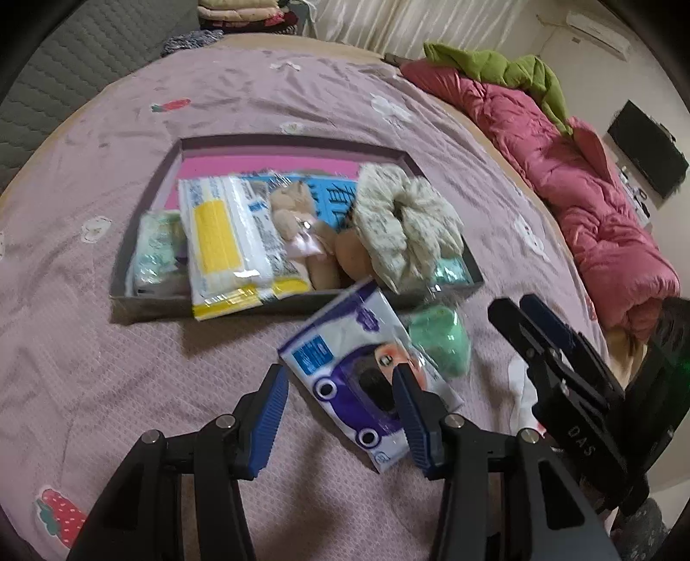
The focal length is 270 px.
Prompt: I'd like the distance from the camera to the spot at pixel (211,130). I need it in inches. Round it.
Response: Its depth is about 11 inches.

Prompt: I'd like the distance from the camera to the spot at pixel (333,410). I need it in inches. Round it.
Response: Its depth is about 6 inches.

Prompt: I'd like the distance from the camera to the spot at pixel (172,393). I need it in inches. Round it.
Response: Its depth is about 5 inches.

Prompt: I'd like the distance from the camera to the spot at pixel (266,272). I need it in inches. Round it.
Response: Its depth is about 6 inches.

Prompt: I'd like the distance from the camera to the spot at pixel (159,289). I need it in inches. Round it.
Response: Its depth is about 6 inches.

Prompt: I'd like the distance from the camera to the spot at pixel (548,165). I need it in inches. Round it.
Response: Its depth is about 21 inches.

